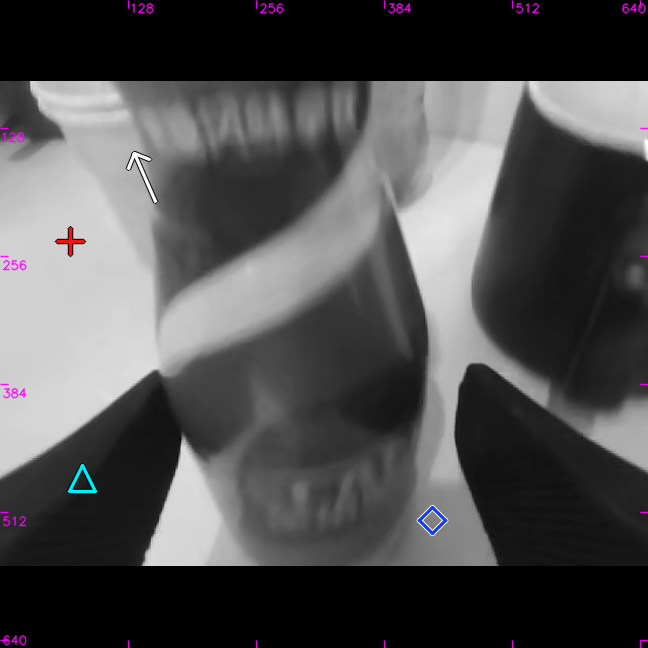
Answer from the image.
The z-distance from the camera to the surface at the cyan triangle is 0.076 metres.
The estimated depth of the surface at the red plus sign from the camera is 0.246 metres.
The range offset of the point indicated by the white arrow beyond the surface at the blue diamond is 0.048 metres.
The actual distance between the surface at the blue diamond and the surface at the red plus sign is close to 0.211 metres.
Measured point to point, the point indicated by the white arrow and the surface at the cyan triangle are 0.132 metres apart.
